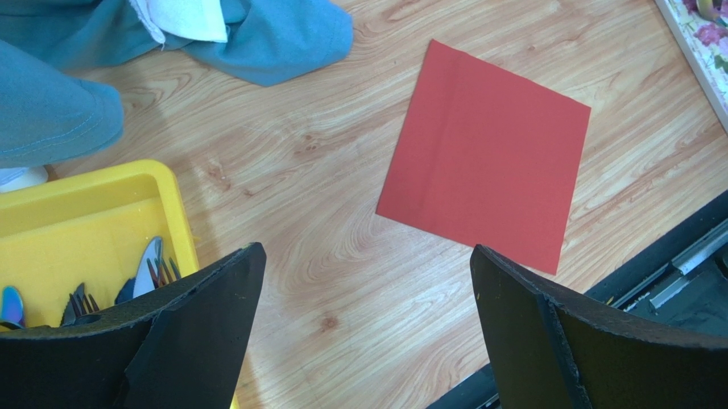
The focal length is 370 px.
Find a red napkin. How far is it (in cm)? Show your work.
Location: (481, 180)
Opposite edges: (403, 126), (573, 185)
Size in the image = sqrt((573 - 403)^2 + (185 - 126)^2) = 180 px
Physical size: about 20.1 cm
Distance from the camera = focal length * physical size / size in the image = 370 * 20.1 / 180 = 41.3 cm
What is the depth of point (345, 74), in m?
0.375
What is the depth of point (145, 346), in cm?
7.1
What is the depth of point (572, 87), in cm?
42.2
